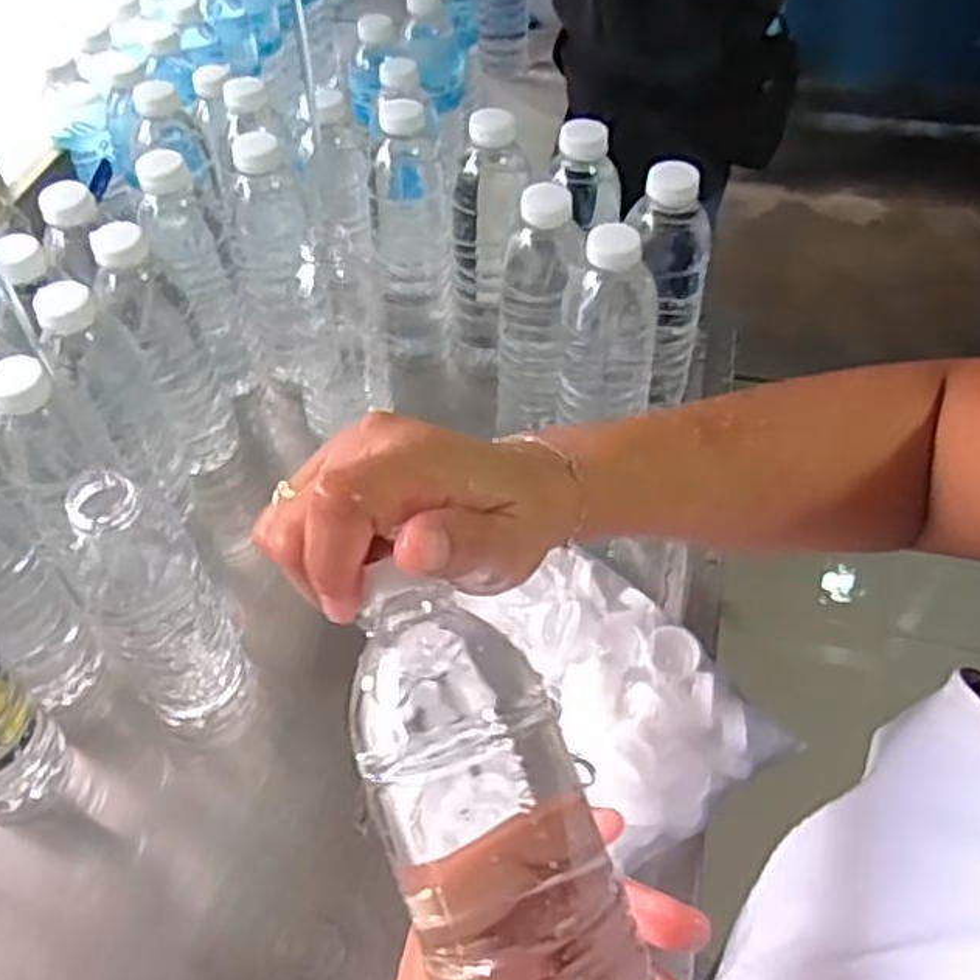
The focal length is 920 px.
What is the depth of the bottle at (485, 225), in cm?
68.9
